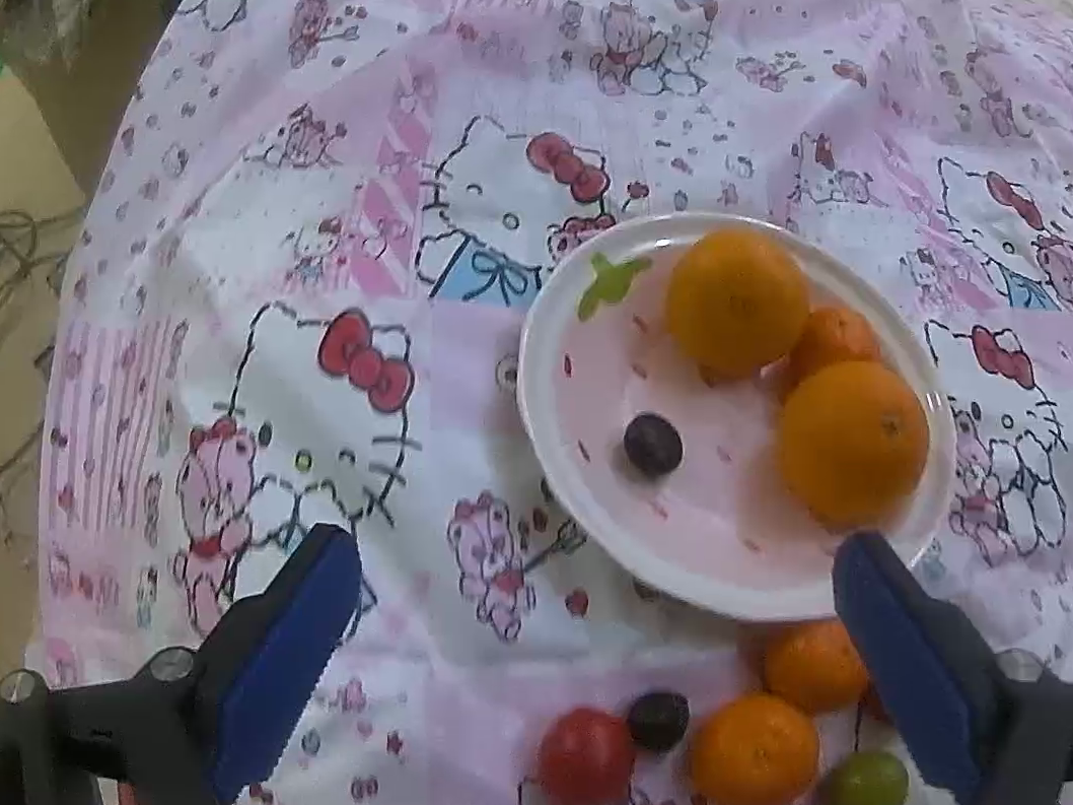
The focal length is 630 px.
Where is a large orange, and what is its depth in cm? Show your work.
Pixel: (739, 300)
Edge pixels: (685, 353), (787, 251)
Apparent size = sqrt((787 - 685)**2 + (353 - 251)**2) = 144 px
Real size ~ 6.3 cm
Depth = focal length * real size / apparent size = 630 * 6.3 / 144 = 27.6 cm
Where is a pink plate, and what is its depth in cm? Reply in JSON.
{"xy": [717, 534], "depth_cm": 23.7}
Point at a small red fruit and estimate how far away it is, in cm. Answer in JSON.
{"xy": [587, 753], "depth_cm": 17.0}
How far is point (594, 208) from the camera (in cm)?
31.2
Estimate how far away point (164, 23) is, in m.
0.316
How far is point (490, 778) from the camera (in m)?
0.173
